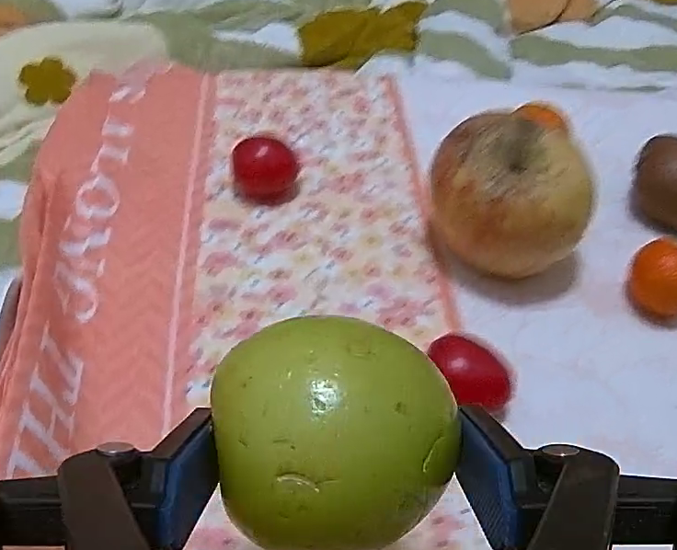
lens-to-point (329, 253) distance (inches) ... 12.0
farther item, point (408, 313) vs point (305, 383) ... point (408, 313)
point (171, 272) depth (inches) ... 11.3
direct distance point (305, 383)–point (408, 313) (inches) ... 6.2
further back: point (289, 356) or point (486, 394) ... point (486, 394)
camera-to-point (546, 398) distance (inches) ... 10.1
